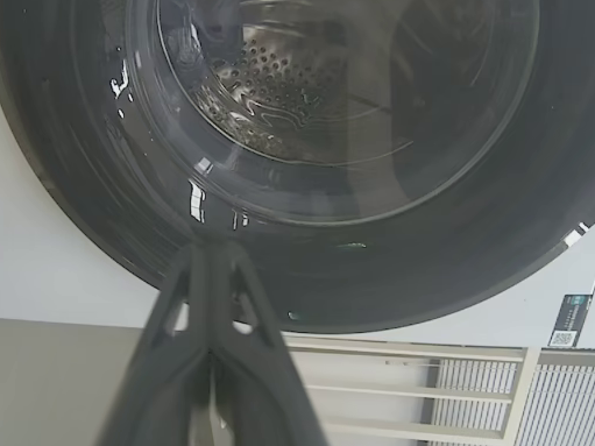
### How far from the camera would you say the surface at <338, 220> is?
Approximately 18.6 in

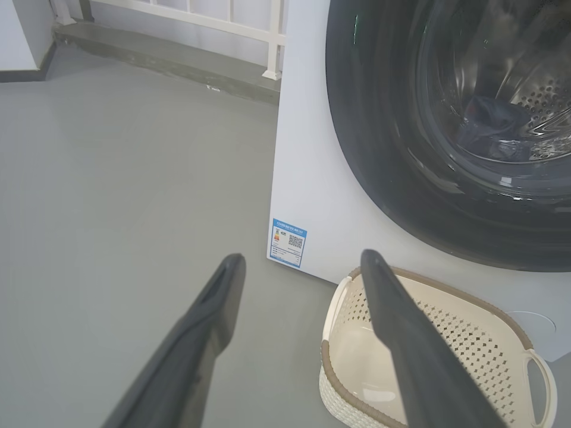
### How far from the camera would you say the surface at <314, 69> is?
Approximately 13.4 in

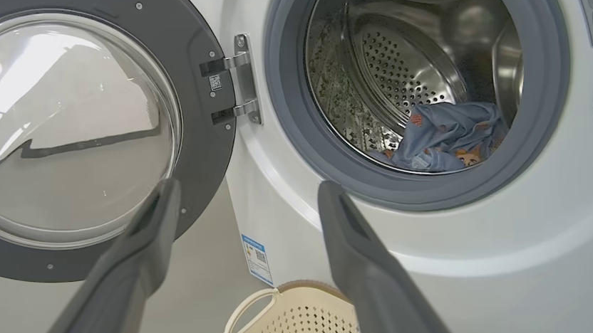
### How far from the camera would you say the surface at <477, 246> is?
Approximately 16.7 in

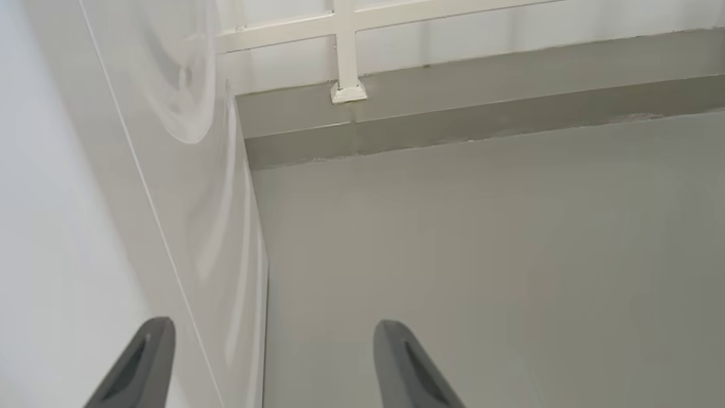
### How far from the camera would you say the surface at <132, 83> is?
Approximately 9.8 in

